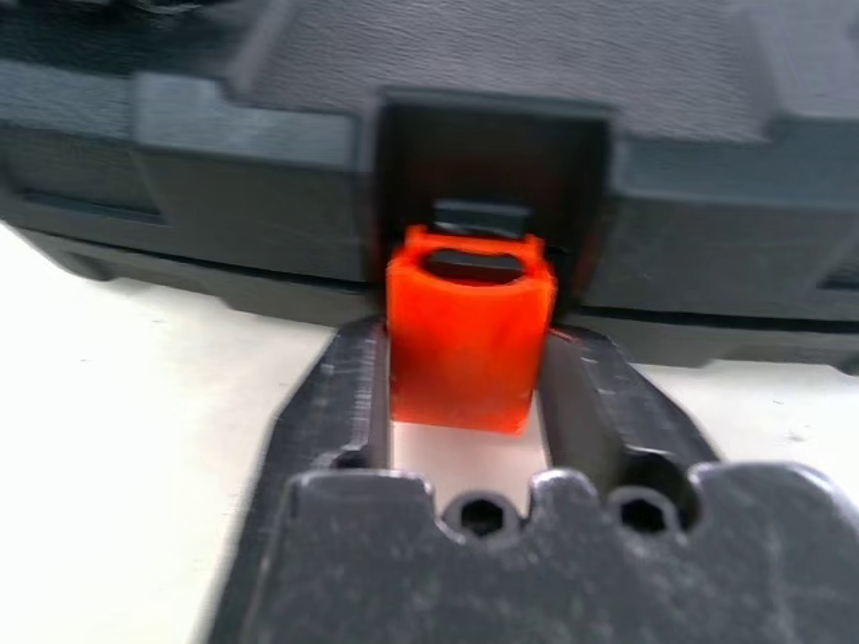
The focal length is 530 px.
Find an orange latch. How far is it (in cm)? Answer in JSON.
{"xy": [470, 298], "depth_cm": 8.6}
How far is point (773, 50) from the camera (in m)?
0.08
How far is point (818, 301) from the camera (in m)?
0.09
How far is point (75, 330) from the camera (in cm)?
13.0
